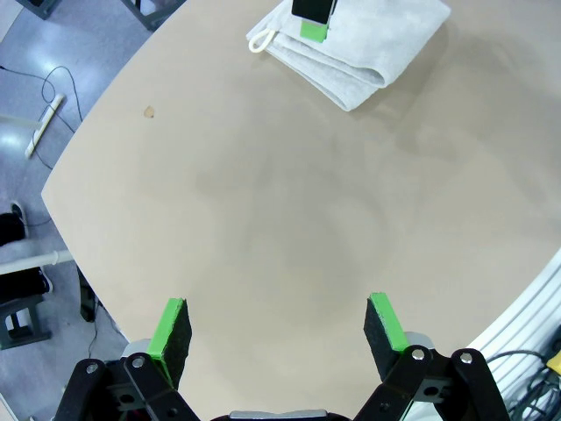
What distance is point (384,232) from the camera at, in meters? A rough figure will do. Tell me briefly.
In this image, the depth of point (384,232) is roughly 0.33 meters.
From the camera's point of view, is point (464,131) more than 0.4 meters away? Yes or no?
No
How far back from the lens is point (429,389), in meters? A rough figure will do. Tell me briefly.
The distance between the lens and point (429,389) is 0.09 meters.
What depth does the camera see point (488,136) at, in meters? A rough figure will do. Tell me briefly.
The depth of point (488,136) is 0.30 meters.
